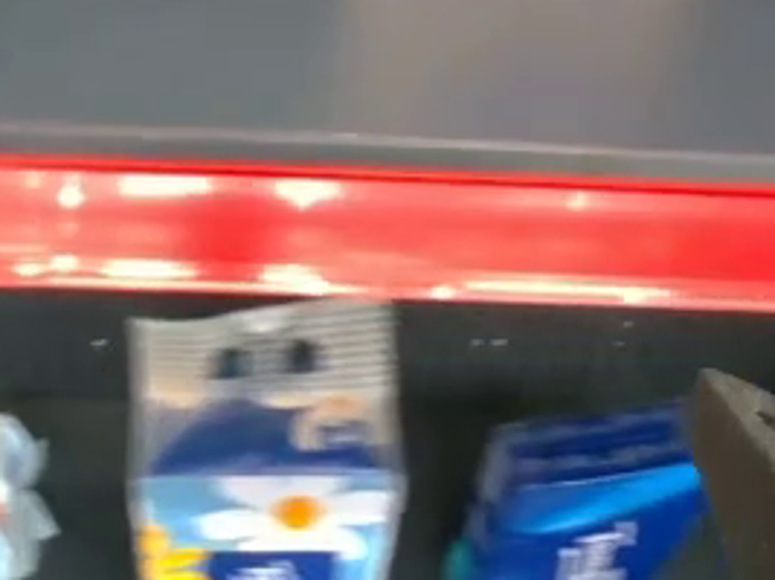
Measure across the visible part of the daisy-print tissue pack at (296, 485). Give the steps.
Actual span ≈ 13.5 cm
Opposite edges: (134, 485), (402, 485)
Span in pixels = 402 - 134 = 268 px
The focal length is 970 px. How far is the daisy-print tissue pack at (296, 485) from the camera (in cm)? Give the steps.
Distance from the camera = focal length · actual span / span in pixels = 970 · 13.5 / 268 = 48.9 cm
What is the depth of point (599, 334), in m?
0.743
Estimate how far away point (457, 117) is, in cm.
30.7
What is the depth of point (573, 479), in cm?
55.7
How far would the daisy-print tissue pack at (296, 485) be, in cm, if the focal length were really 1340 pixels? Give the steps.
Distance from the camera = focal length · actual span / span in pixels = 1340 · 13.5 / 268 = 67.5 cm
